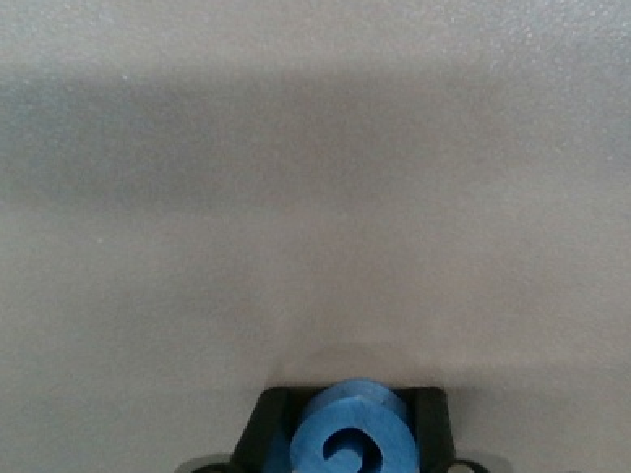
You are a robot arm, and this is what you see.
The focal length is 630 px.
Estimate the distance between the camera and the spot at pixel (403, 268). In centimeters, please. Answer in a sentence.
Answer: I'd say 15 centimeters.
Can you tell how far the spot at pixel (539, 310) is from the camera (centimeters)? Tell me briefly.
Answer: Roughly 15 centimeters.
I'd like the distance from the camera to the spot at pixel (179, 269). In centimeters, please. Answer in a sentence.
Answer: It's about 15 centimeters away.
How far off is the spot at pixel (219, 42) from whoever took this picture (centimeters)? Tell me briefly.
Answer: 14 centimeters.
Say the depth of the spot at pixel (469, 110). In centimeters, please. Answer in a sentence.
Answer: That's 13 centimeters.
Along the viewing direction, how far away is the spot at pixel (597, 420) (centimeters)? Tell me briefly.
Answer: Depth: 15 centimeters.
Quick check: how far is the spot at pixel (403, 268) from the spot at pixel (219, 42) (centimeters)? Tell me briefly.
Answer: Looks like 6 centimeters.
